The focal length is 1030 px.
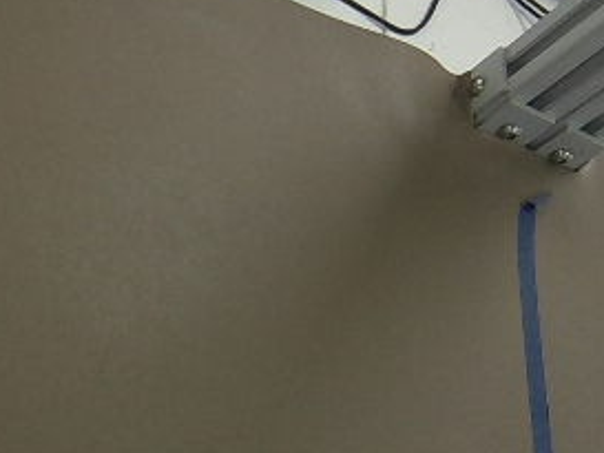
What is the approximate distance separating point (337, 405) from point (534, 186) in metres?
0.18

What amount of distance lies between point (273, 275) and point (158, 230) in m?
0.05

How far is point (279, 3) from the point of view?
1.510 ft

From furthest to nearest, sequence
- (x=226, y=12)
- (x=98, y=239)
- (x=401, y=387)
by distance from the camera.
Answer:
(x=226, y=12) > (x=401, y=387) > (x=98, y=239)

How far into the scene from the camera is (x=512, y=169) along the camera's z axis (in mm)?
497

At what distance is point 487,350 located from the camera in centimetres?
43.3

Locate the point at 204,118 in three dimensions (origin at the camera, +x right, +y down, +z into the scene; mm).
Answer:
(-38, -42, 402)

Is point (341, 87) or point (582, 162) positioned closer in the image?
point (341, 87)

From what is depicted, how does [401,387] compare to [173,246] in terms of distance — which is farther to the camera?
[401,387]

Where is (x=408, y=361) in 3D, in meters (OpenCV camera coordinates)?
(0.040, 0.052, 0.404)

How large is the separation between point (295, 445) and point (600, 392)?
167 mm

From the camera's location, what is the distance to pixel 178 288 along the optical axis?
1.171ft

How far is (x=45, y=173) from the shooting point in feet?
1.14

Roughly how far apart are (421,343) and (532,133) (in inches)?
5.18

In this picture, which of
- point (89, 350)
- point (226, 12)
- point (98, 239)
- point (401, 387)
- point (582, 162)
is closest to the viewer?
point (89, 350)

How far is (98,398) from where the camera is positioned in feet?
1.04

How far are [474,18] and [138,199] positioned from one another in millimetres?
441

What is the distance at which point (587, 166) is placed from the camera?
533 millimetres

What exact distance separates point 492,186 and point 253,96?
12.6 cm

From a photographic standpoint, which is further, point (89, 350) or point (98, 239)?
point (98, 239)

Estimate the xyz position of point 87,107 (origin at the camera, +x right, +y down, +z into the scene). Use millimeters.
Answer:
(-78, -44, 371)

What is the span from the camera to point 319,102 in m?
0.45

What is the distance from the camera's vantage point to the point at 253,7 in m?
0.45
